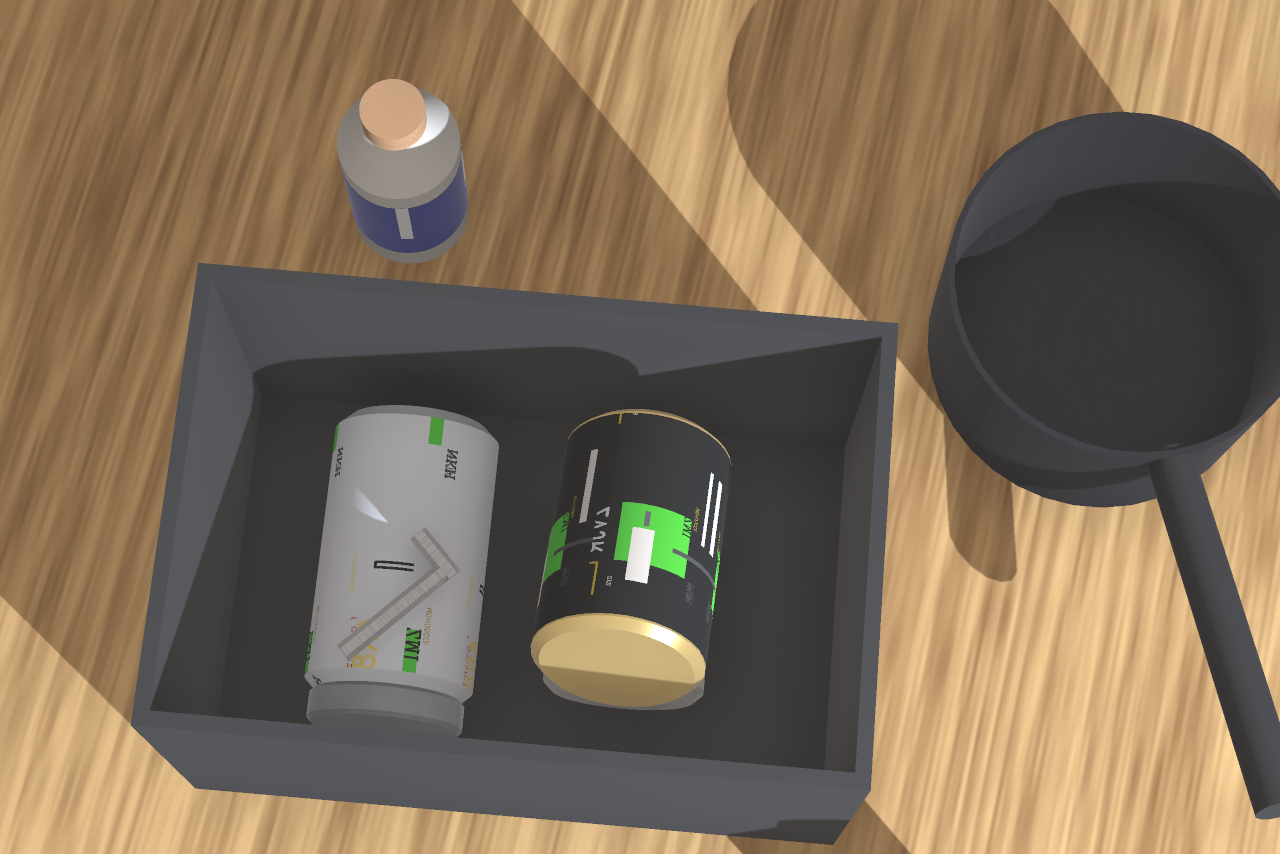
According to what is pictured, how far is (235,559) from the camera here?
119.2cm

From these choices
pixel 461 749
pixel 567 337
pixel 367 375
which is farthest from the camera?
pixel 367 375

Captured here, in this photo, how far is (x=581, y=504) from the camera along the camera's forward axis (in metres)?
1.060

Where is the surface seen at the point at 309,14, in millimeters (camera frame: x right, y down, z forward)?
(-170, -213, 1291)

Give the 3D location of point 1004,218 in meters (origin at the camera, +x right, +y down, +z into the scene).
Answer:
(0.183, -0.105, 1.260)

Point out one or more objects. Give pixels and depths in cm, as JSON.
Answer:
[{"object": "hex key", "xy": [406, 597], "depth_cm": 111.6}, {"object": "bottle", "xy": [404, 172], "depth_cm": 116.1}]

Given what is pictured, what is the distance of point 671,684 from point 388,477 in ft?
0.574

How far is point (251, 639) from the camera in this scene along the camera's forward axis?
3.914 feet

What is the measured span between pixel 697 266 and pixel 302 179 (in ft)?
0.670

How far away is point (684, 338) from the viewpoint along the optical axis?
109.0 centimetres

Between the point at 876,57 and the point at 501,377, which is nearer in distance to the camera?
the point at 501,377

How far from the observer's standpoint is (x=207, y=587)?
3.684 ft

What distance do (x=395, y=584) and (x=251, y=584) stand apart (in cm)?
10.9

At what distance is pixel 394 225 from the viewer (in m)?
1.203

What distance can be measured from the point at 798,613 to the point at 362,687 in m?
0.219

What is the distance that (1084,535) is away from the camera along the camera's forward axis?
1.217 meters

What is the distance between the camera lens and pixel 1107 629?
1.204 m

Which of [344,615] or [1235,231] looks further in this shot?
[1235,231]
